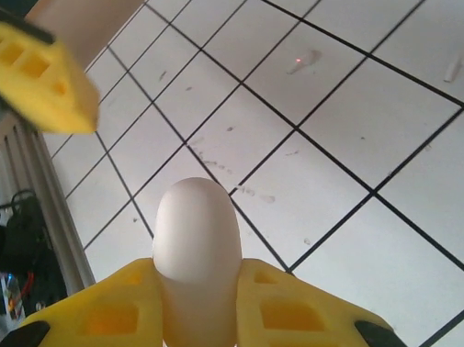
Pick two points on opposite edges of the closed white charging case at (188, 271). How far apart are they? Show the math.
Actual size ~ 1.8 cm
Endpoints: (157, 271), (239, 271)
Size in the image = 239 - 157 = 82 px
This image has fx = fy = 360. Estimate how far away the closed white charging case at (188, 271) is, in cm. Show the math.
Depth = focal length * actual size / size in the image = 360 * 1.8 / 82 = 7.9 cm
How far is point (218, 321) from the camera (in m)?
0.063
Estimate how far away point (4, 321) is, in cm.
51.4
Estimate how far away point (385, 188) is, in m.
0.303
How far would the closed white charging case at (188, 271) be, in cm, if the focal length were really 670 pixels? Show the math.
Depth = focal length * actual size / size in the image = 670 * 1.8 / 82 = 14.7 cm
